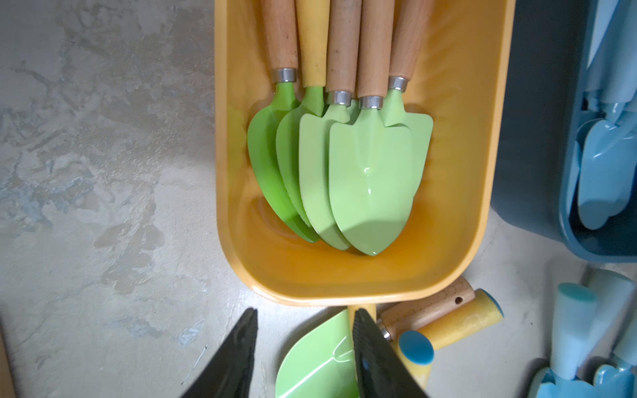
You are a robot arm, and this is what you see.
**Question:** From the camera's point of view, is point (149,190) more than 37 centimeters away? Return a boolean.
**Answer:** false

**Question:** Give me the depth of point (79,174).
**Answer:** 16.2 centimeters

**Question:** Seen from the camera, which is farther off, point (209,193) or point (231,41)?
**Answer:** point (209,193)

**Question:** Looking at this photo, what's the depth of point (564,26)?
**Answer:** 14.8 centimeters

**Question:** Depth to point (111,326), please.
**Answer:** 17.7 centimeters

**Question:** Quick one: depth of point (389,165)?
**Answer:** 16.6 centimeters

